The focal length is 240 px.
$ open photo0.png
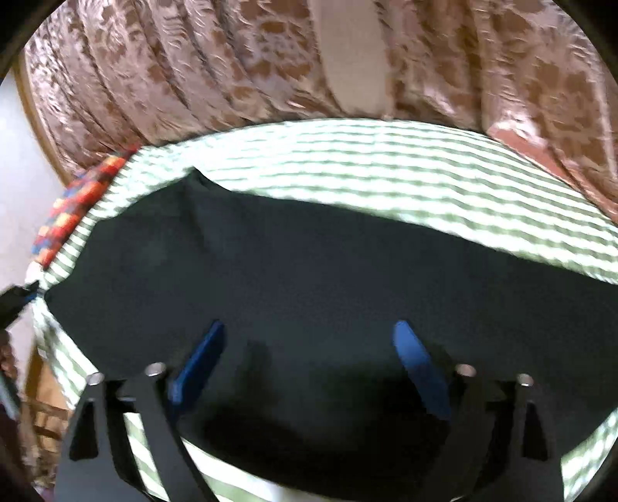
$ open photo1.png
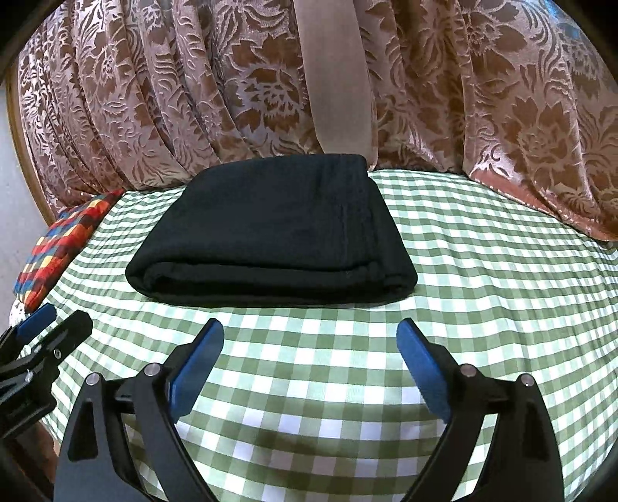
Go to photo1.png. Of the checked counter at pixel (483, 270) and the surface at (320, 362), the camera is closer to the surface at (320, 362).
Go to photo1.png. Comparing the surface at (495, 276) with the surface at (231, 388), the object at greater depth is the surface at (495, 276).
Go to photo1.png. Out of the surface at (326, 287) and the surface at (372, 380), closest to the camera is the surface at (372, 380).
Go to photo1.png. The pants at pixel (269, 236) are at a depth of 208 millimetres.
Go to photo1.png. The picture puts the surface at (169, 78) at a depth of 280 millimetres.
